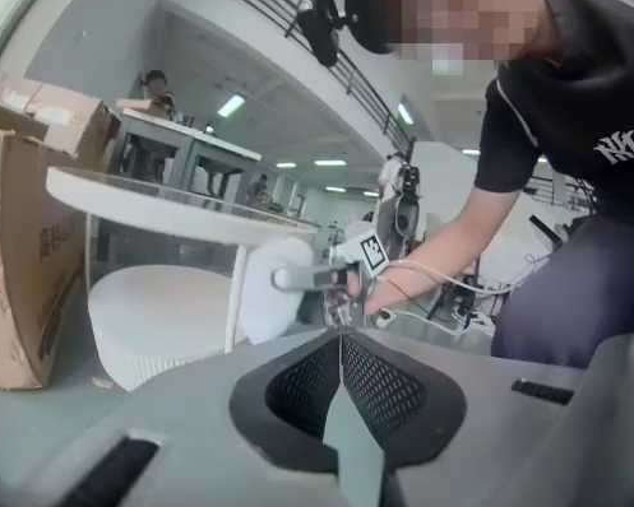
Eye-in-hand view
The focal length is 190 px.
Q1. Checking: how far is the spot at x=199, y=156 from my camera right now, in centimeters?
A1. 92.6cm

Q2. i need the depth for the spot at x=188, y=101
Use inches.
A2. 126.8in

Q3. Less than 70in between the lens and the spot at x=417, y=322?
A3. yes

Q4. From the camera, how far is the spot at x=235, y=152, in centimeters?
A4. 100.0cm

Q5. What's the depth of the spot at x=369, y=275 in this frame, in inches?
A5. 11.8in

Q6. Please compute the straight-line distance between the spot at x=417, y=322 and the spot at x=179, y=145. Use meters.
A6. 1.779m

